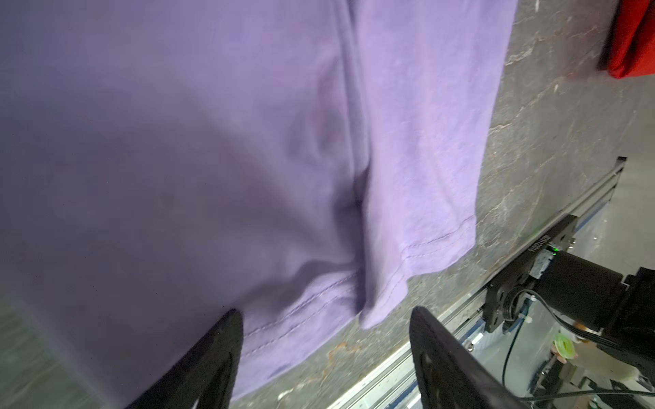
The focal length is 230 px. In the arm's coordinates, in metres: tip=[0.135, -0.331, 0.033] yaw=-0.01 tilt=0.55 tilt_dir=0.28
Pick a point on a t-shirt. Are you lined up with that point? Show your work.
T-shirt: pixel (212, 141)
Going straight down, the gripper lands at: (306, 299)
Error right in the image ≈ -0.030 m
Error up in the image ≈ 0.070 m
Image right, in the arm's axes = (cos(yaw), sin(yaw)) = (cos(-0.01), sin(-0.01)) = (1.000, -0.010)
Image up, in the arm's axes = (-sin(yaw), cos(yaw)) = (0.010, 1.000)
Move = error right × image right + error up × image up = -0.030 × (1.000, -0.010) + 0.070 × (0.010, 1.000) = (-0.029, 0.070) m
New position = tip + move = (0.135, -0.331) + (-0.029, 0.070) = (0.106, -0.261) m
Length of the move = √((-0.029)² + 0.070²) = 0.076 m
Lined up (within 0.02 m)? 0.076 ≥ 0.02, so no
